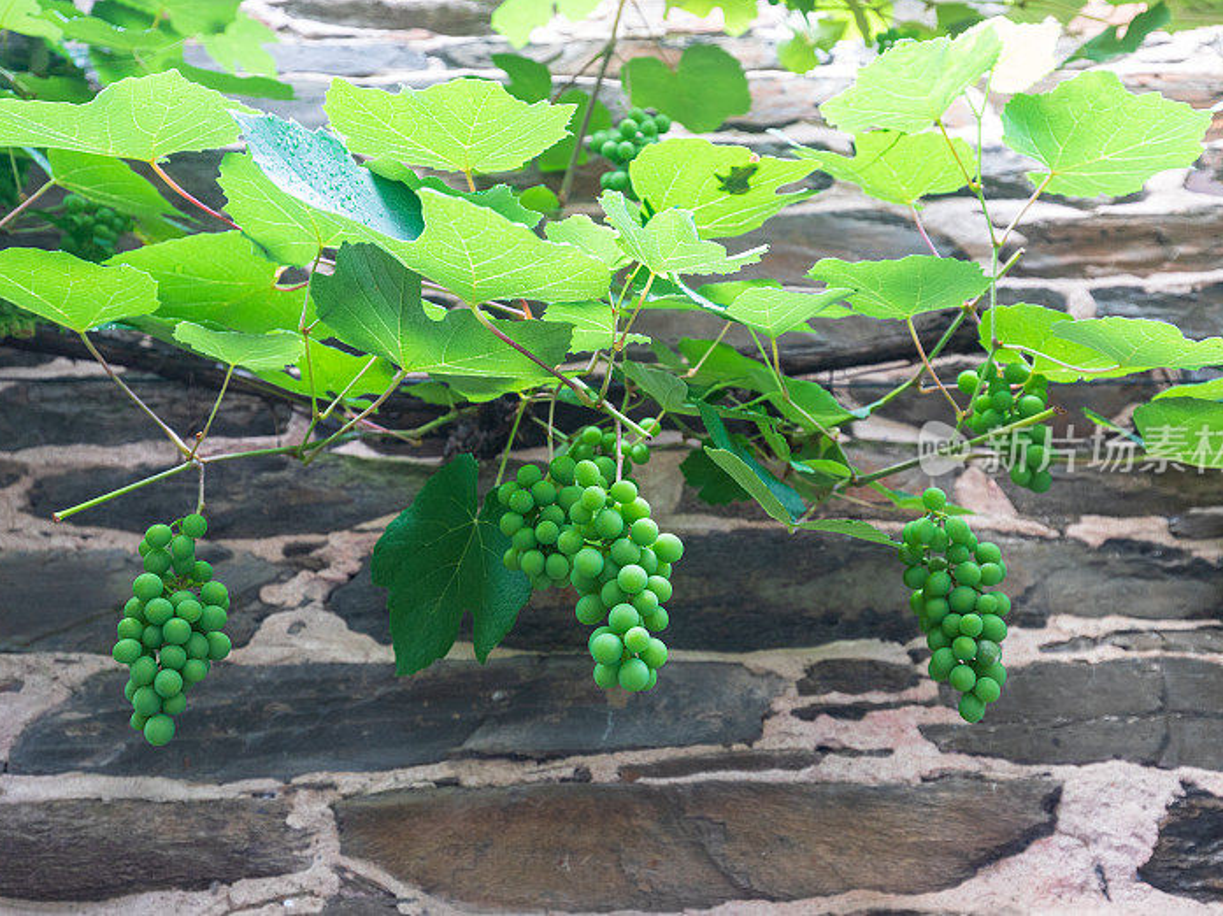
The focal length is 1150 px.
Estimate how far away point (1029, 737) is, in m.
0.861
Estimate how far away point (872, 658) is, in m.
0.876
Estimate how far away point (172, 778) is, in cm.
81.3
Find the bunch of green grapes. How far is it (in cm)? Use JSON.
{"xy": [597, 550], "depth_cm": 58.6}
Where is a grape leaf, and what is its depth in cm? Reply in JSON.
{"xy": [113, 121], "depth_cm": 57.9}
